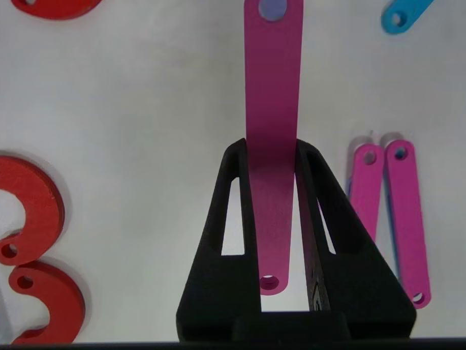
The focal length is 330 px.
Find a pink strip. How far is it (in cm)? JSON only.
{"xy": [401, 152], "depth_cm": 21.9}
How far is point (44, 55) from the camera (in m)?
0.19
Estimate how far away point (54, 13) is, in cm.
18.2
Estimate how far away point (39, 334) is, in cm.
21.8
